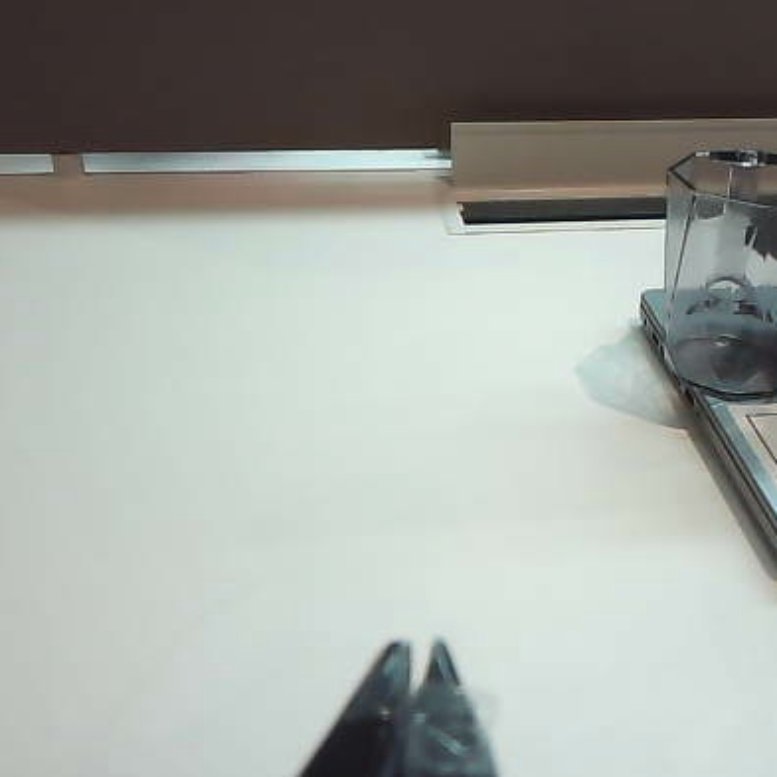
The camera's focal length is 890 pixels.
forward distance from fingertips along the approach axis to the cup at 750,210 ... 31.9 centimetres
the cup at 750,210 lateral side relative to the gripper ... Right
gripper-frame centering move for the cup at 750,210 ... Right: 11.8 centimetres and down: 7.7 centimetres
